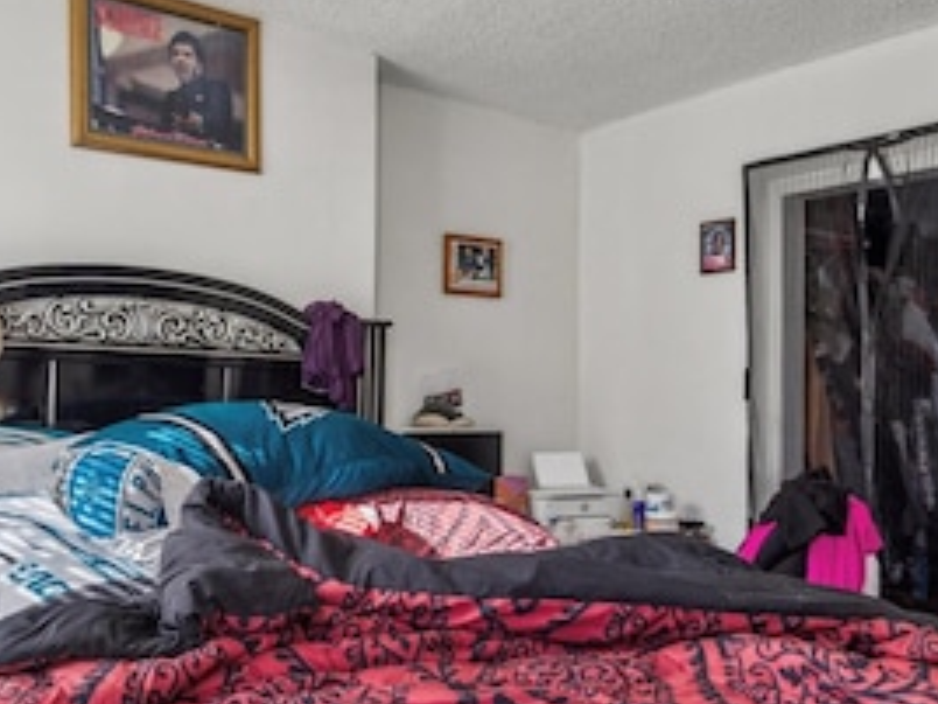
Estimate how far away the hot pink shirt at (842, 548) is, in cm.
287.1
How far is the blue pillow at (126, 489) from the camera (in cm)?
204.1
